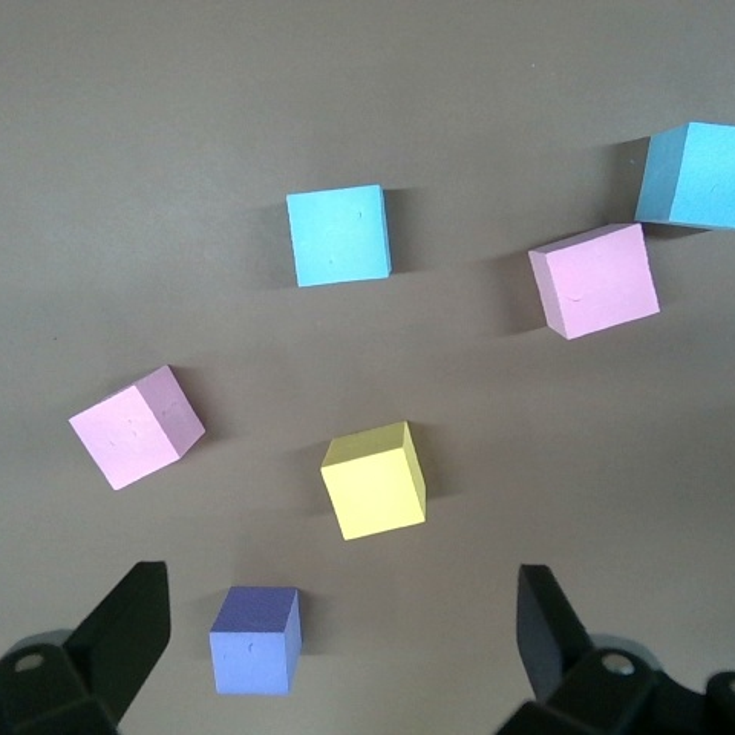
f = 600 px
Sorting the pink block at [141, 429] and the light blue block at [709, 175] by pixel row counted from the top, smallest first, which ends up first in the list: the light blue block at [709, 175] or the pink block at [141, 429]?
the light blue block
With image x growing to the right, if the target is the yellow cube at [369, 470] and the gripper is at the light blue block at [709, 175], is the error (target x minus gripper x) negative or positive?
negative
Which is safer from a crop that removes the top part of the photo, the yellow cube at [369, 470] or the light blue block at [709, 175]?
the yellow cube
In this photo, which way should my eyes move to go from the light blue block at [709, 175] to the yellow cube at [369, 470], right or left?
left
